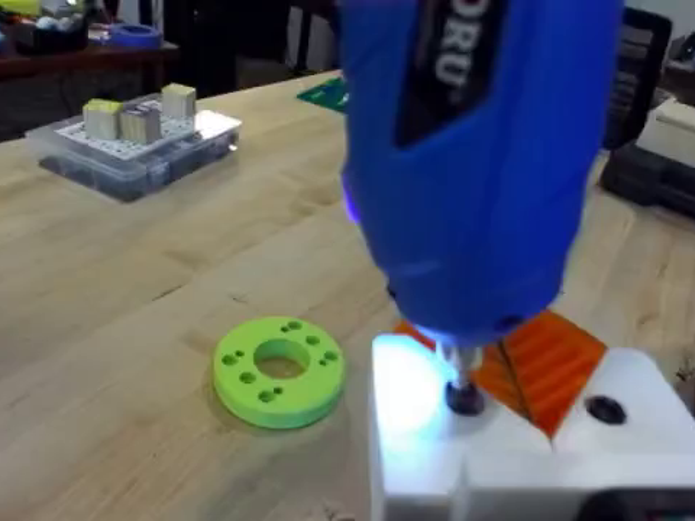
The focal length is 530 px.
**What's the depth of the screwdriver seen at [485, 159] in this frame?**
I'd say 73 millimeters.

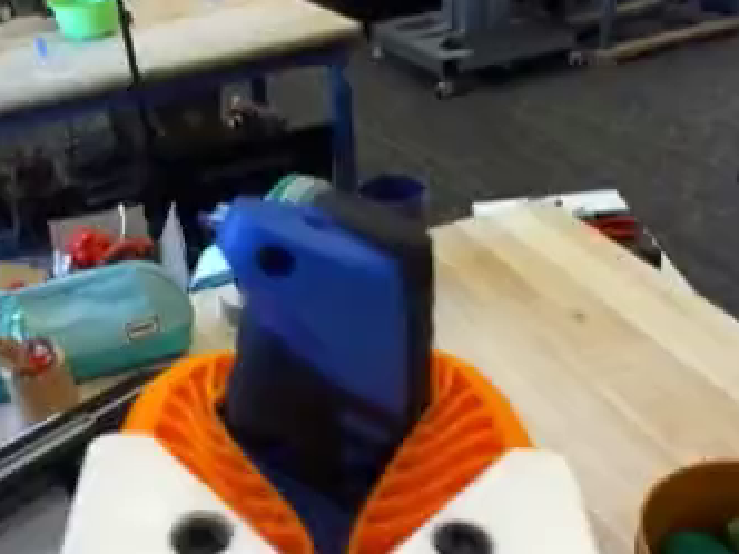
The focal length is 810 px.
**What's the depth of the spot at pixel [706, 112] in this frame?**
I'd say 3534 millimeters.

